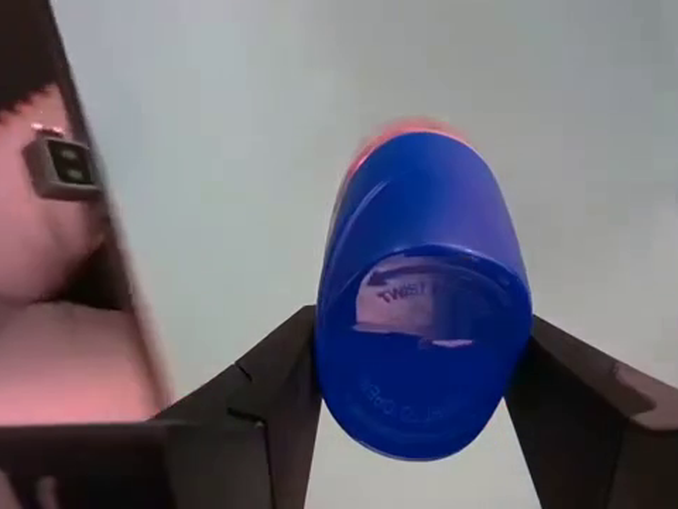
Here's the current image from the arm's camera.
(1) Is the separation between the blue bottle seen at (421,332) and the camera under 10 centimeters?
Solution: Yes.
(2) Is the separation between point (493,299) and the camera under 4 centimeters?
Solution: No.
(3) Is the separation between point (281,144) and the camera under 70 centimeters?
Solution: Yes.
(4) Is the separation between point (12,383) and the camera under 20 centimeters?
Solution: No.
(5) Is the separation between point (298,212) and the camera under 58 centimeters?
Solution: Yes.
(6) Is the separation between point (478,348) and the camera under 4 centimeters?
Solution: No.
